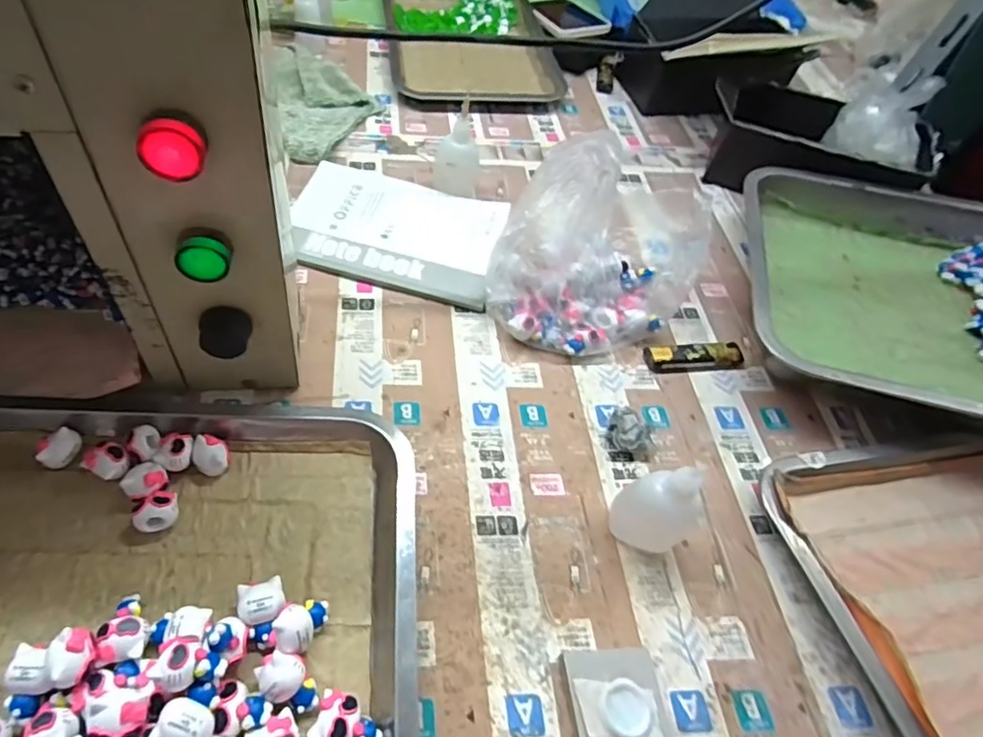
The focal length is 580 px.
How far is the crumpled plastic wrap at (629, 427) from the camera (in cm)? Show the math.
Opposite edges: (628, 407), (628, 453)
True span ~ 3.4 cm
Span in pixels = 453 - 407 = 46 px
Distance from the camera = focal length * true span / span in pixels = 580 * 3.4 / 46 = 42.9 cm
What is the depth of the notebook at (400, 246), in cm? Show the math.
Opposite edges: (291, 206), (490, 257)
True span ~ 19.5 cm
Span in pixels = sqrt((490 - 291)**2 + (257 - 206)**2) = 205 px
Distance from the camera = focal length * true span / span in pixels = 580 * 19.5 / 205 = 55.2 cm
